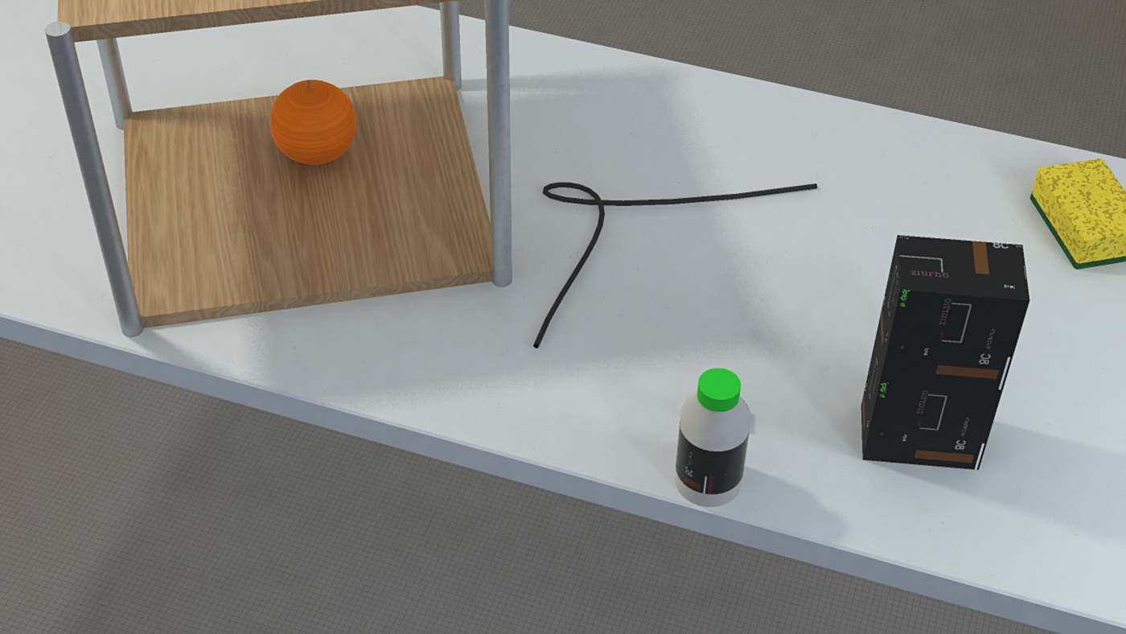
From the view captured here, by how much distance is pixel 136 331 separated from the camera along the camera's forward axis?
1339 mm

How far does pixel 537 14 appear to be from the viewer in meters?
3.00

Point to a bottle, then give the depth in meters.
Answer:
(712, 440), 1.176 meters

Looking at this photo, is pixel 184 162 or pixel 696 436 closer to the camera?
pixel 696 436

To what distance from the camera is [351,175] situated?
4.798 feet

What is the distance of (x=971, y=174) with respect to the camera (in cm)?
149.4

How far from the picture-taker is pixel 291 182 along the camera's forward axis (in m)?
1.46

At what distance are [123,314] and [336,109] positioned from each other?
0.26 m

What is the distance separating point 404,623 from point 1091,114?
4.901 ft

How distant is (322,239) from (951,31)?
6.099 feet

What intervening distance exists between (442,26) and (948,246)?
0.56 m

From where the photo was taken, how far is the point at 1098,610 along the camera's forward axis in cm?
117.1

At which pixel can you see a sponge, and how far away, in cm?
(1083,211), 140.6 cm

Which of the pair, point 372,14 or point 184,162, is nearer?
point 184,162

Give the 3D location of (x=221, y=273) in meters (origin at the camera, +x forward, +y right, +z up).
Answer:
(1.375, -0.281, 0.035)

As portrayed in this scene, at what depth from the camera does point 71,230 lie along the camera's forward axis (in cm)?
142.8

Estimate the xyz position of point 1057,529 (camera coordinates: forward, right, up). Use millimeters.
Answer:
(1219, 360, -155)

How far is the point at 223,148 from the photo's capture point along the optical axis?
148.6cm

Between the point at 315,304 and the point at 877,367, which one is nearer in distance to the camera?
the point at 877,367
